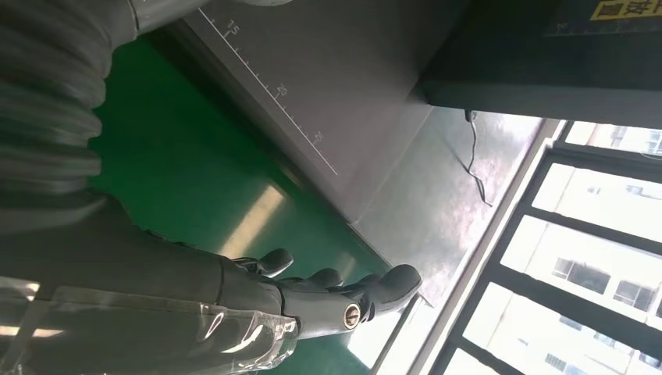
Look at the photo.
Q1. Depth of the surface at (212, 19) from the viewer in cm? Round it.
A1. 18

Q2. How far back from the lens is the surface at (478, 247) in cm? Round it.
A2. 184

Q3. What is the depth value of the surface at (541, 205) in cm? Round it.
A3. 204

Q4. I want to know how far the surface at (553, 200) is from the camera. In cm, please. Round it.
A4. 204

